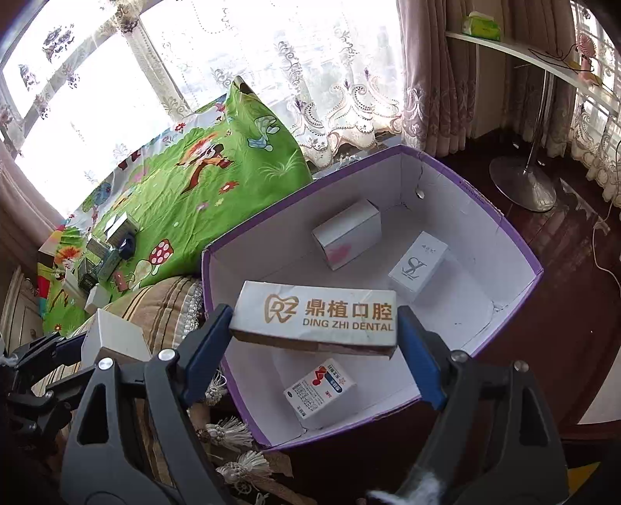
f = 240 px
The red-and-blue printed box @ (x=322, y=392) and the plain white box @ (x=346, y=233) are 7.4 in apart.
Between the red-and-blue printed box @ (x=322, y=392) and the plain white box @ (x=346, y=233), the nearer to the camera turns out to be the red-and-blue printed box.
Depth-wise, of the SL box @ (x=419, y=268) and the spot at pixel (x=367, y=63), the nearer is the SL box @ (x=419, y=268).
The actual distance between the SL box @ (x=419, y=268) and the spot at pixel (x=215, y=401) is close to 10.2 in.
Between the spot at pixel (x=186, y=220) and the spot at pixel (x=294, y=357), the more distant from the lens is the spot at pixel (x=186, y=220).
